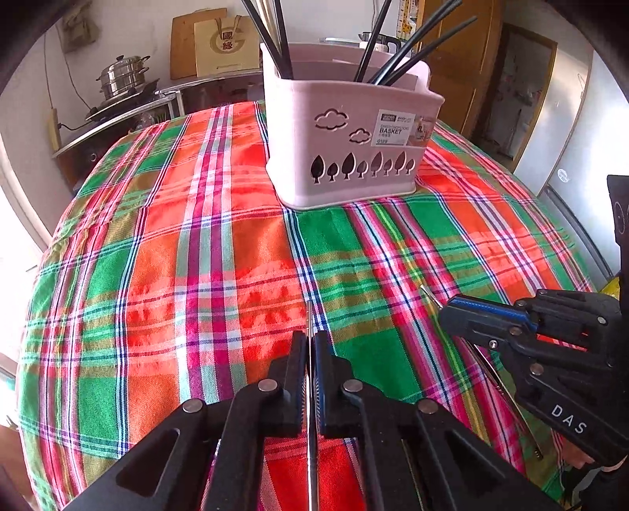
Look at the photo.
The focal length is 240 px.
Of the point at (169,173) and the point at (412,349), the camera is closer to the point at (412,349).
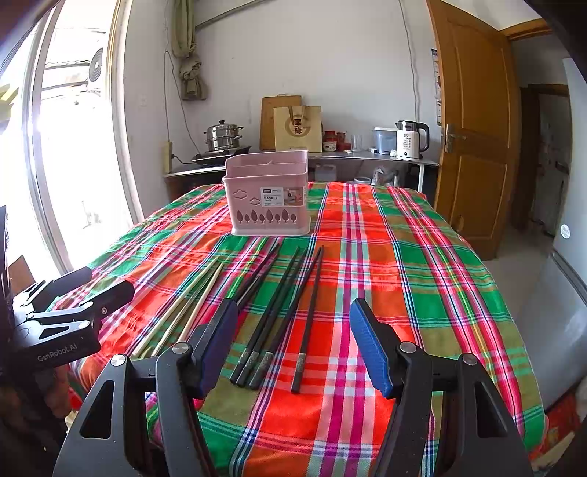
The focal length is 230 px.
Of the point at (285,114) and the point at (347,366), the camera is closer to the point at (347,366).
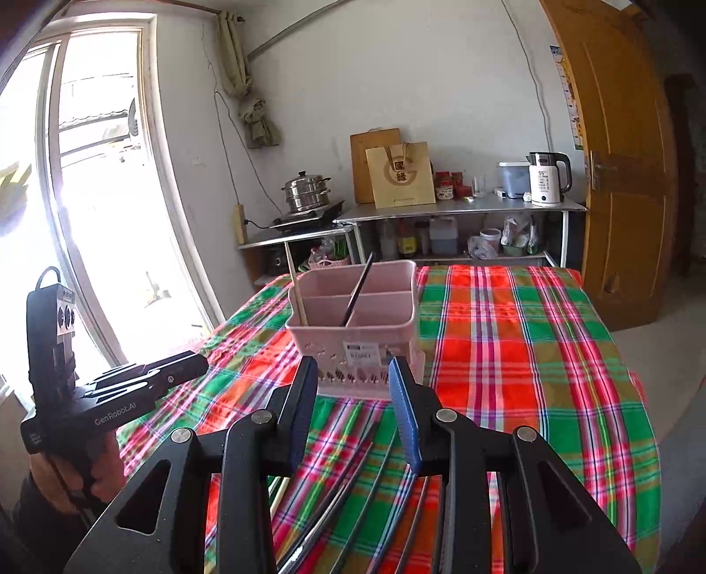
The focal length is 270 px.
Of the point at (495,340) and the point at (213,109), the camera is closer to the point at (495,340).
